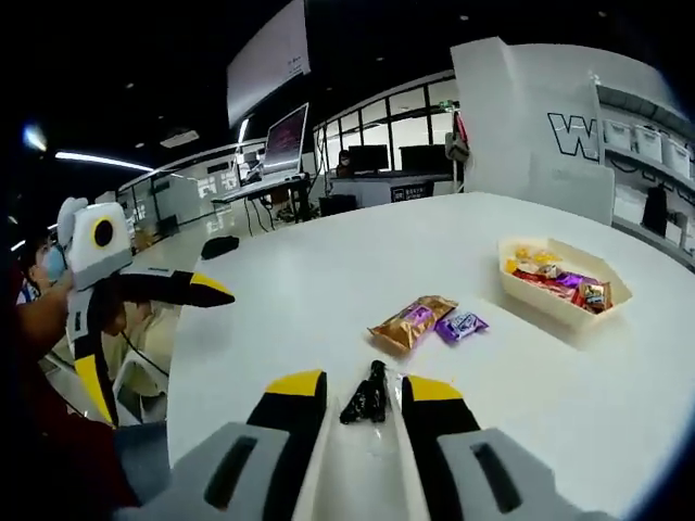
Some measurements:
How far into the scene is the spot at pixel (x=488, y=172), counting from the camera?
199.3 cm
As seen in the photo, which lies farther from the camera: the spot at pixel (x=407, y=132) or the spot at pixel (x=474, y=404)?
the spot at pixel (x=407, y=132)
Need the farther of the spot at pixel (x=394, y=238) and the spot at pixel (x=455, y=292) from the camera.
the spot at pixel (x=394, y=238)
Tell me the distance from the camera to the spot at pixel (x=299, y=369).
16.2 cm
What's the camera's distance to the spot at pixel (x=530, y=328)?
16.8 cm
